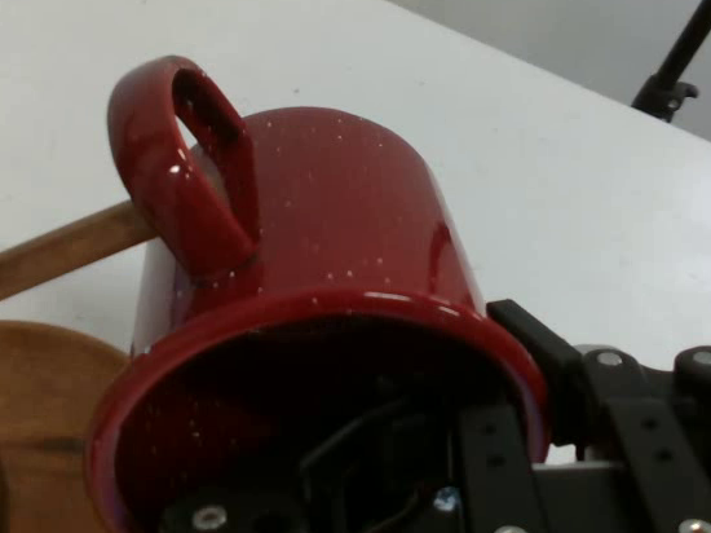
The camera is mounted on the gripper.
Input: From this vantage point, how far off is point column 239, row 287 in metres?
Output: around 0.131 m
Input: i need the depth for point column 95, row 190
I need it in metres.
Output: around 0.363 m
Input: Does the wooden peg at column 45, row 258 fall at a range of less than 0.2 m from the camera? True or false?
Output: true
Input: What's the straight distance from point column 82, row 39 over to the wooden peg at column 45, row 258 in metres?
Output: around 0.304 m
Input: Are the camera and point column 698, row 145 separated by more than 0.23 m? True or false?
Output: true
